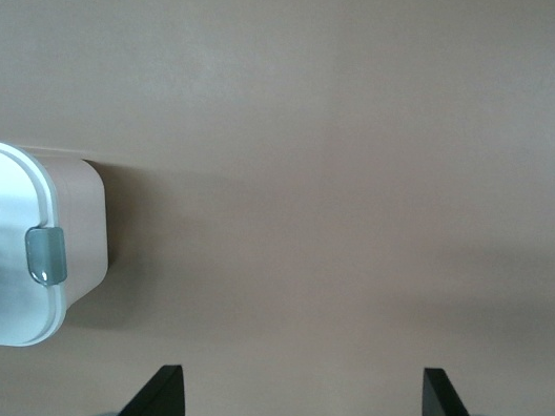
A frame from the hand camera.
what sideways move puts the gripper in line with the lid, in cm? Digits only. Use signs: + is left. 31.6
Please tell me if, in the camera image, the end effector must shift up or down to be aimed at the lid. up
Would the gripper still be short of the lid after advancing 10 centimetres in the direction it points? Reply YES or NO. YES
